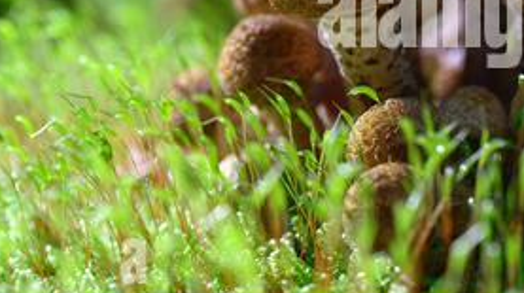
The picture puts the mushroom stem seen at (x=369, y=55) at a depth of 25 centimeters.
The picture puts pixel (x=207, y=205) at a depth of 23 centimeters.
The picture puts pixel (x=250, y=214) at a depth of 23 centimeters.
The picture puts pixel (x=347, y=229) at a depth of 22 centimeters.
